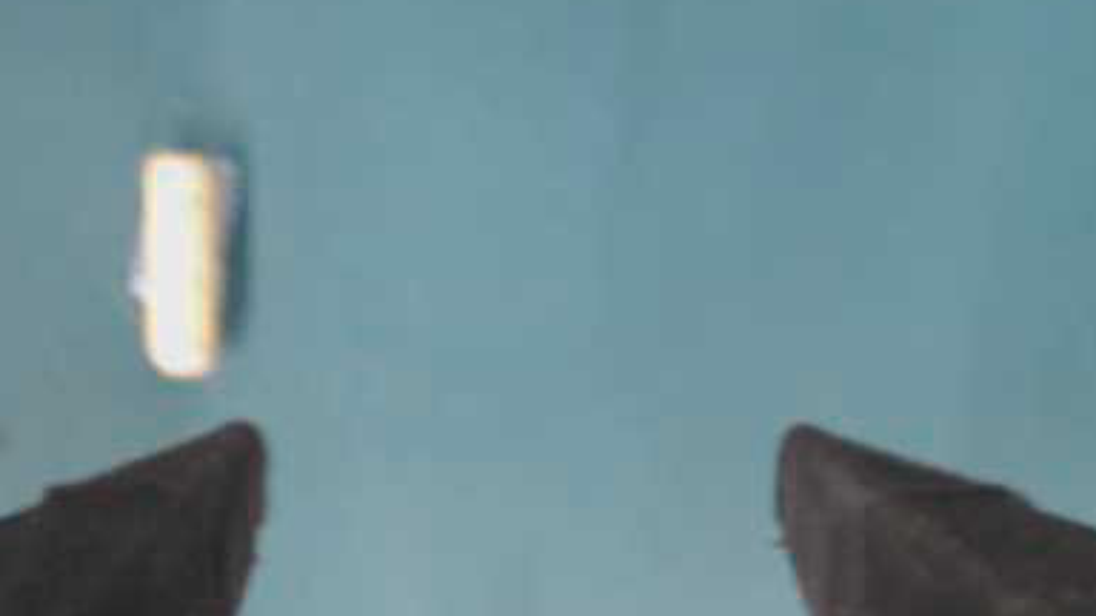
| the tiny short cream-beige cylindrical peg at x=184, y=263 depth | 22.0 centimetres. |
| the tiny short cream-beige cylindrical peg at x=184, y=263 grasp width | 1.0 centimetres. |
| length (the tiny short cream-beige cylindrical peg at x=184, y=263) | 2.7 centimetres. |
